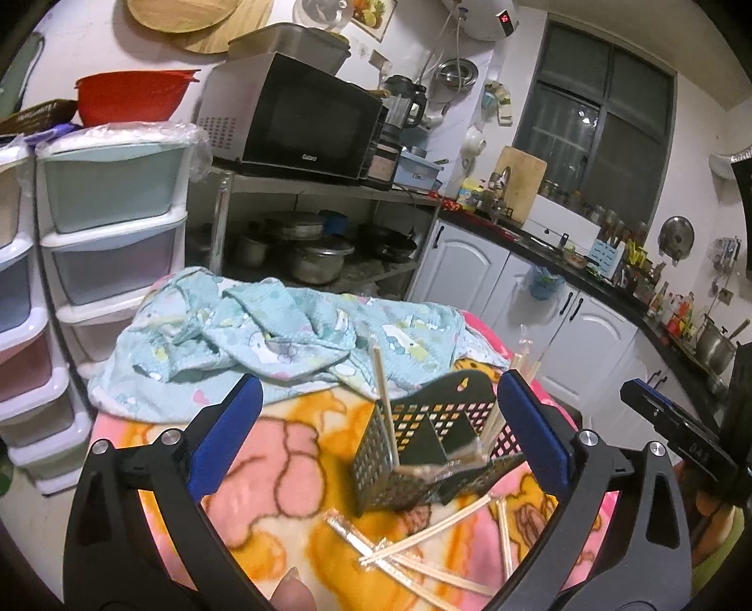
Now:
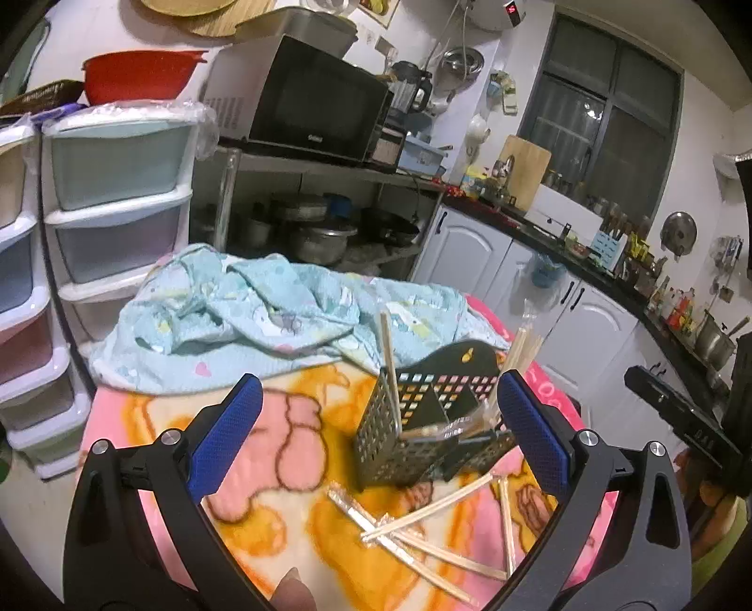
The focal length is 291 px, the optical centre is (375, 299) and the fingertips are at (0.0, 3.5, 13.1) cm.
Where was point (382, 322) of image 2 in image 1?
[376, 357]
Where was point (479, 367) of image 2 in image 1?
[474, 395]
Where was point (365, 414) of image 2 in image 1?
[362, 441]
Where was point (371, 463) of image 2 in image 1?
[368, 490]
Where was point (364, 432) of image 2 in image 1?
[362, 459]
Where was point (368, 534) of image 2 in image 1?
[367, 558]
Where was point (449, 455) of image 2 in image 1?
[446, 481]
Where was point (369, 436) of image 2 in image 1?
[366, 463]
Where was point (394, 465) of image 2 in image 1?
[391, 492]
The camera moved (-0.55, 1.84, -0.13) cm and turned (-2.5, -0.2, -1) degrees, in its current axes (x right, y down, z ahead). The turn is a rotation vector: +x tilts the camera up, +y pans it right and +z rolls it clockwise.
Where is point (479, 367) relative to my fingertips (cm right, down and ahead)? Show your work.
Same point in image 1: (474, 395)
Lens distortion: too large to triangulate
Estimated depth ≈ 29.3 cm
Right of the camera ≈ 11.1 cm
Down from the camera ≈ 7.3 cm
Offset = (right, down, depth) - fingertips = (11.1, 7.3, 29.3) - (0.0, 3.5, 13.1) = (11.1, 3.8, 16.2) cm
Would the fingertips close on that exact spot? no
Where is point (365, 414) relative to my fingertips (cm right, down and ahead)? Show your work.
Same point in image 1: (362, 441)
Lens distortion: too large to triangulate
Estimated depth ≈ 28.1 cm
Right of the camera ≈ -1.1 cm
Down from the camera ≈ 11.8 cm
Offset = (right, down, depth) - fingertips = (-1.1, 11.8, 28.1) - (0.0, 3.5, 13.1) = (-1.1, 8.3, 15.0) cm
Would the fingertips close on that exact spot? no
